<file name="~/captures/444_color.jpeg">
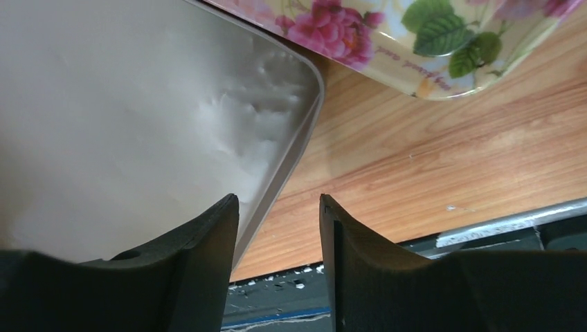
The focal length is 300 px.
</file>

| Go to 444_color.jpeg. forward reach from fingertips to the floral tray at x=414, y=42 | 2.2cm |
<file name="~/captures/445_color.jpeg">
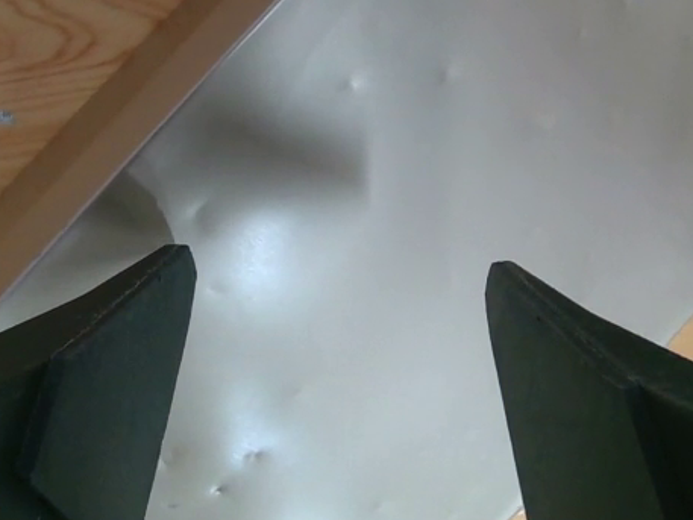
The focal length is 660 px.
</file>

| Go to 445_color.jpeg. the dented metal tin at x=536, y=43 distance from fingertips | 8.4cm |
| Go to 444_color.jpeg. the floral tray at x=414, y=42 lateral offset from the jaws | right 5.1cm |
